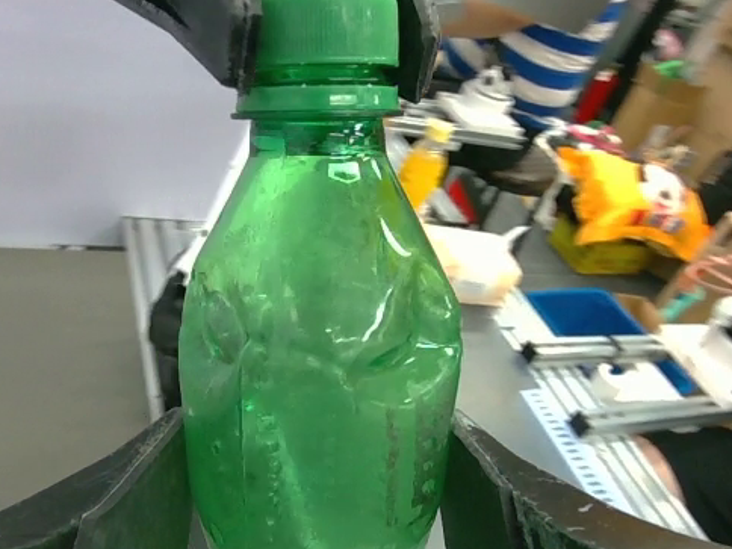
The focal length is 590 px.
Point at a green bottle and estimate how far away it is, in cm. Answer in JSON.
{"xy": [322, 341], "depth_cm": 10.5}
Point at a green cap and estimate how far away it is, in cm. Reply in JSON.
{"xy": [331, 23], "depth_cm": 10.0}
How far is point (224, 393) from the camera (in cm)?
11.4
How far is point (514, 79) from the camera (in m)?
1.33
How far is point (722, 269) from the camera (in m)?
2.12
